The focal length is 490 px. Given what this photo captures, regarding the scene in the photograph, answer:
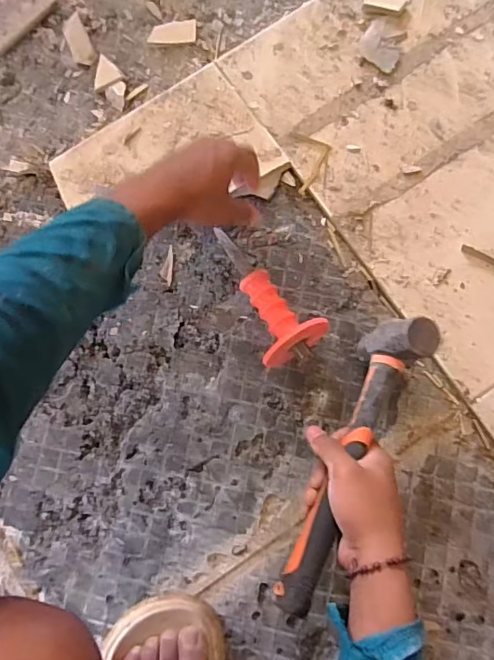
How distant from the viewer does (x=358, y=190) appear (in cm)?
56.5

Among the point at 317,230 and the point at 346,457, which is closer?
the point at 346,457

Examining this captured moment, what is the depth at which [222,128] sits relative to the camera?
57.9 cm

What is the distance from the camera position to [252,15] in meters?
0.612

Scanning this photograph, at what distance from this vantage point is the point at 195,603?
49.8cm

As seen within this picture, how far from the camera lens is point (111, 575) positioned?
524mm

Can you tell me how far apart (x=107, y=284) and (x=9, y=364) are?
10.2cm

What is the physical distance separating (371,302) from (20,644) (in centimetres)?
46.4

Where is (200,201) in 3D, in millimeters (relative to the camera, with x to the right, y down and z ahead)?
(-41, -114, 432)

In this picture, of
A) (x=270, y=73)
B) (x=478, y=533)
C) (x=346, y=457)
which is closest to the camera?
(x=346, y=457)

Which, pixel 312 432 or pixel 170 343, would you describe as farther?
pixel 170 343

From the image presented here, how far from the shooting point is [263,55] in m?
0.593

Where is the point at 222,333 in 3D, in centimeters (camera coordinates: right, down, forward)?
(-2.8, 0.3, 55.5)

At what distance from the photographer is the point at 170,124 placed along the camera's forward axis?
1.906 ft

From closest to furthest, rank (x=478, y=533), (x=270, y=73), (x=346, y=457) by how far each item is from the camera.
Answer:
1. (x=346, y=457)
2. (x=478, y=533)
3. (x=270, y=73)

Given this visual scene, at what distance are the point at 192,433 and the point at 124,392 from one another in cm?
8.9

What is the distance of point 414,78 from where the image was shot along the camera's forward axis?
0.582 meters

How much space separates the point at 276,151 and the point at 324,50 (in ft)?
0.483

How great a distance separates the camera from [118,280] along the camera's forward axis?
36.8 cm

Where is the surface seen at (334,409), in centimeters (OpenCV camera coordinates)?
(9.6, 8.7, 54.3)

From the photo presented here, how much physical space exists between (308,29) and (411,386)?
0.446 m

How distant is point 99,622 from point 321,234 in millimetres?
485
